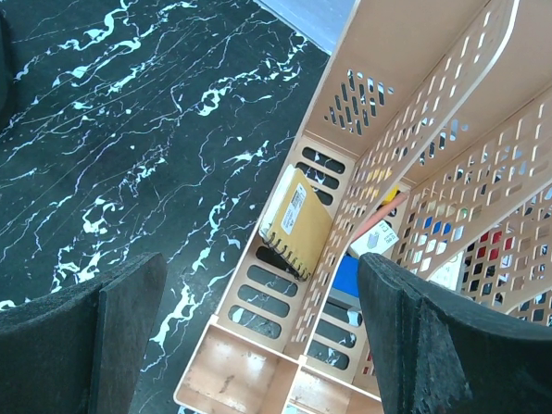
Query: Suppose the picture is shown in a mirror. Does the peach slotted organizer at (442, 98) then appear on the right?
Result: No.
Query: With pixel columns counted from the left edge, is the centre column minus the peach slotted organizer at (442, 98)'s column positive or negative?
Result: Negative.
